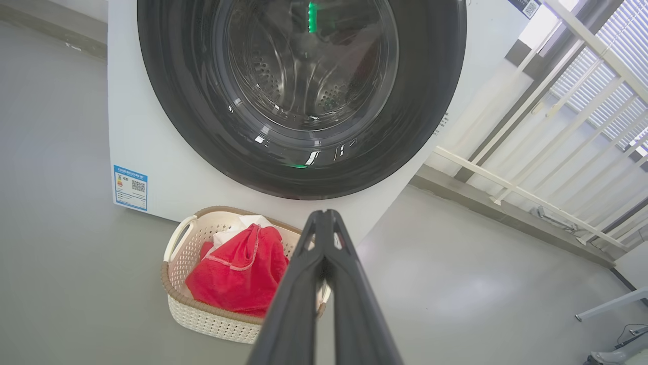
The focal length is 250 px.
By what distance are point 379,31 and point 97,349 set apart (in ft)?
2.229

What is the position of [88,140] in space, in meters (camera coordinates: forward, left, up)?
(0.624, 0.627, 0.146)

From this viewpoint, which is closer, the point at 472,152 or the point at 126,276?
the point at 126,276

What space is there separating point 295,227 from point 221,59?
1.231 ft

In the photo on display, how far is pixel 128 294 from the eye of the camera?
1.433 feet

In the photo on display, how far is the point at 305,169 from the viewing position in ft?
1.669

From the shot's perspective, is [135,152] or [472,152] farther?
[472,152]

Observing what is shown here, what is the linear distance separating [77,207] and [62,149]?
0.636 ft

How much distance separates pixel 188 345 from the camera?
16.89 inches

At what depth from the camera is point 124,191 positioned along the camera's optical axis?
54.8cm

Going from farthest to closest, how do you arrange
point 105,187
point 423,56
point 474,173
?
point 474,173
point 105,187
point 423,56

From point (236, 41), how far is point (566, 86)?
1759mm

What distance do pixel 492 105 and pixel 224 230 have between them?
1539 mm

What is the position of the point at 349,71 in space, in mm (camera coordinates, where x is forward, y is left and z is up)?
(452, -45, 228)

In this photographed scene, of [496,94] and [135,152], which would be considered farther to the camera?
[496,94]

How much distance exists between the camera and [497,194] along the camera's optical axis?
171.2cm

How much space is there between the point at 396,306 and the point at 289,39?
0.764 meters

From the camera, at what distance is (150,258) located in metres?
0.502

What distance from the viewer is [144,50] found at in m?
0.356

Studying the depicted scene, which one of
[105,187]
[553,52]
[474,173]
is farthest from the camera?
[474,173]

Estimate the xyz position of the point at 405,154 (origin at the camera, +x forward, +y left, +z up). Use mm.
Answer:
(468, -153, 77)

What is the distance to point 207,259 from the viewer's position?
47.6 cm

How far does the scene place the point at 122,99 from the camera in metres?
0.427
